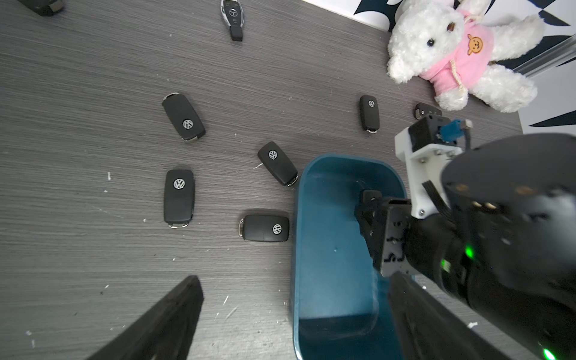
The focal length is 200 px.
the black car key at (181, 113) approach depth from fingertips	224 mm
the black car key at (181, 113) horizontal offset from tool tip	left 155 mm
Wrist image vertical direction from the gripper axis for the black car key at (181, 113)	up
